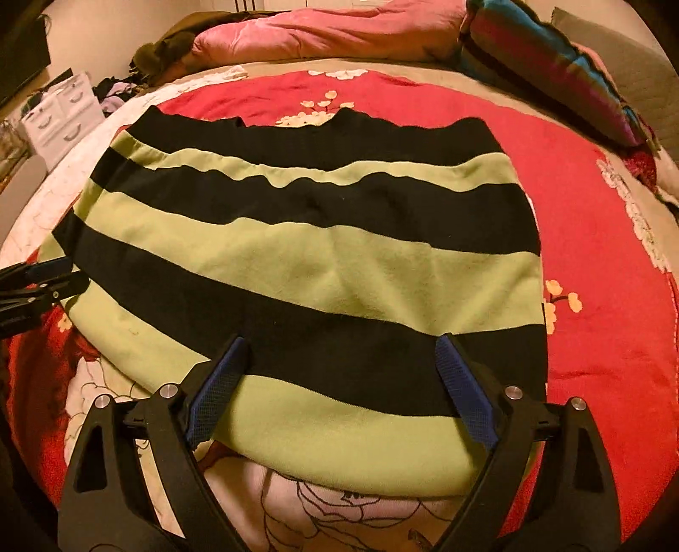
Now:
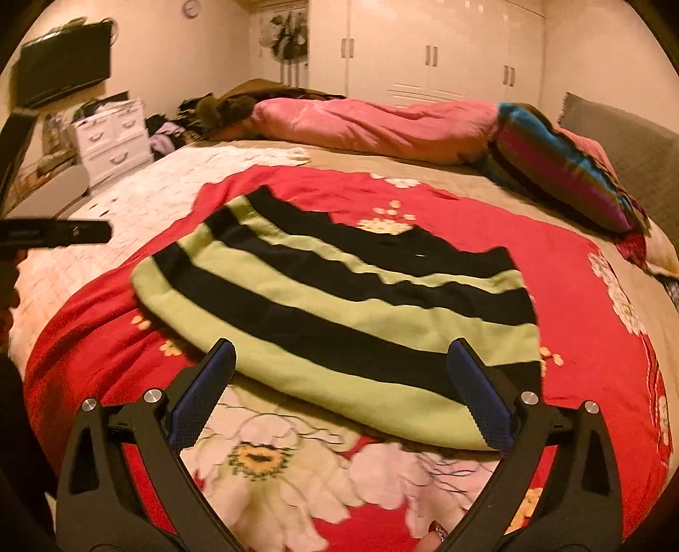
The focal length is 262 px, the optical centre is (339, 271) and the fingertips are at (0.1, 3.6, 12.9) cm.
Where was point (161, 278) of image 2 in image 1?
[58, 248]
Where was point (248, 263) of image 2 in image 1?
[122, 203]
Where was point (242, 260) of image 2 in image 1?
[118, 201]
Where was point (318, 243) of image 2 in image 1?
[196, 153]
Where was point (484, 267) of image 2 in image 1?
[448, 152]
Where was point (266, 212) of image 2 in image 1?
[149, 136]
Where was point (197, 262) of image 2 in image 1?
[85, 219]
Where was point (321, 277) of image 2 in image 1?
[191, 198]
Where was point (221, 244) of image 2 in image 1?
[106, 190]
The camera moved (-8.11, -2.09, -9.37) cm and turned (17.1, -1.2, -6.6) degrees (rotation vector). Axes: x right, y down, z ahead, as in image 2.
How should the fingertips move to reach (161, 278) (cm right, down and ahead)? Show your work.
Same point in image 1: (58, 248)
Lens distortion: too large to triangulate
Estimated depth ≈ 24.8 cm
Right of the camera ≈ -20.2 cm
Down from the camera ≈ 0.9 cm
From the fingertips = (right, down, depth) - fingertips = (-20.2, 0.9, 24.8) - (0.1, 3.6, 12.9) = (-20.3, -2.7, 11.9) cm
If I closed now, would that point be between the fingertips? no
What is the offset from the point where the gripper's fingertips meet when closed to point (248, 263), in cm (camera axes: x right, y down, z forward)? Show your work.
Same point in image 1: (122, 203)
Lens distortion: too large to triangulate
Estimated depth ≈ 27.5 cm
Right of the camera ≈ -9.9 cm
Down from the camera ≈ -0.9 cm
From the fingertips = (right, down, depth) - fingertips = (-9.9, -0.9, 27.5) - (0.1, 3.6, 12.9) = (-10.0, -4.5, 14.6) cm
If I closed now, would that point be between the fingertips? no
